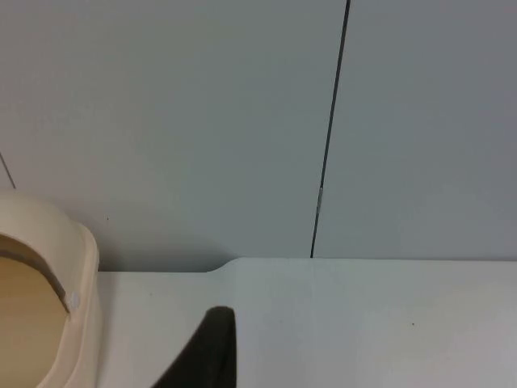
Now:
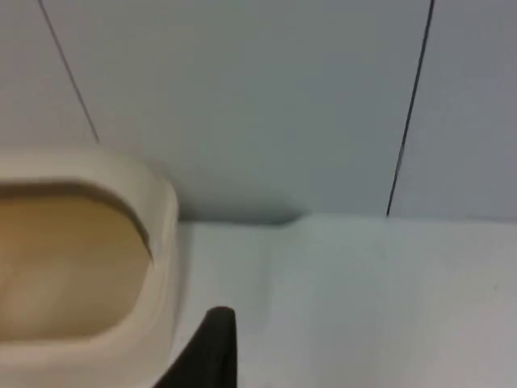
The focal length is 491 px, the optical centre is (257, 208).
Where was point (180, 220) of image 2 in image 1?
[101, 269]
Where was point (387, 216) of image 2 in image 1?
[311, 256]
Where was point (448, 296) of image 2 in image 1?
[371, 332]
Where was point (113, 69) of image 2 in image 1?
[27, 117]
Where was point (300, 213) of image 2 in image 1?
[228, 259]
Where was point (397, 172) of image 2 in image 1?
[317, 214]
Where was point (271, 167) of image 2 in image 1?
[196, 212]
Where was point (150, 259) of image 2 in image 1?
[67, 314]
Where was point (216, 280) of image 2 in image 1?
[142, 331]
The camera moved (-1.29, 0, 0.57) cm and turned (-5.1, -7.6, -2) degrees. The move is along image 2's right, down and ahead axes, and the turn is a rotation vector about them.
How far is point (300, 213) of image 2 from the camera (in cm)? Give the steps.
Match in image 1: (228, 259)
Lens distortion: small
With the camera's turn undone = (228, 259) rotated by (5.1, 7.6, 2) degrees = (292, 215)
Parallax in x = 292 - 300 = -8 px, too small to triangulate
Estimated depth ≈ 74.1 cm
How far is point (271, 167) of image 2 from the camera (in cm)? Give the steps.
Match in image 1: (196, 212)
Lens distortion: small
With the camera's turn undone = (196, 212) rotated by (5.1, 7.6, 2) degrees = (262, 167)
Parallax in x = 262 - 271 = -9 px, too small to triangulate
Estimated depth ≈ 66.8 cm
